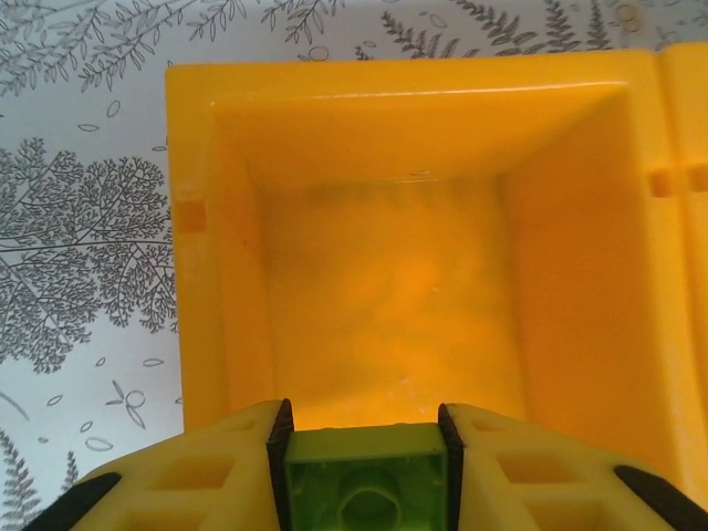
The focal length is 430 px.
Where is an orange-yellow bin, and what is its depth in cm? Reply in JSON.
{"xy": [412, 237], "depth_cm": 17.5}
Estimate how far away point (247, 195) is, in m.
0.142
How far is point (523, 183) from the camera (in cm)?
16.1
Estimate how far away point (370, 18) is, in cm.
18.4
